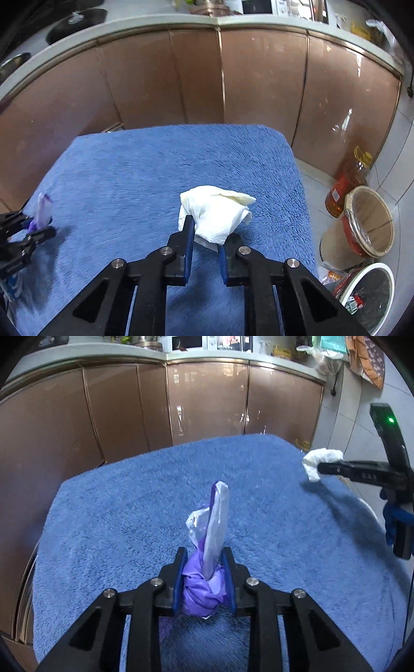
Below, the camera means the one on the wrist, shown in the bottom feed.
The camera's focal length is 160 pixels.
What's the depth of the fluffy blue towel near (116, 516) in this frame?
The camera is 19.1 cm from the fluffy blue towel near (116, 516).
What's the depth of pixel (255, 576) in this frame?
The camera is 13.7 cm from pixel (255, 576).
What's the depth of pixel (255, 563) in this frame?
The camera is 14.7 cm from pixel (255, 563).
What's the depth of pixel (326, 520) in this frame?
The camera is 17.9 cm from pixel (326, 520).
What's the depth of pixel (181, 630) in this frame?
The camera is 10.5 cm from pixel (181, 630).
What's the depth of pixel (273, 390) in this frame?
The camera is 60.9 cm from pixel (273, 390).
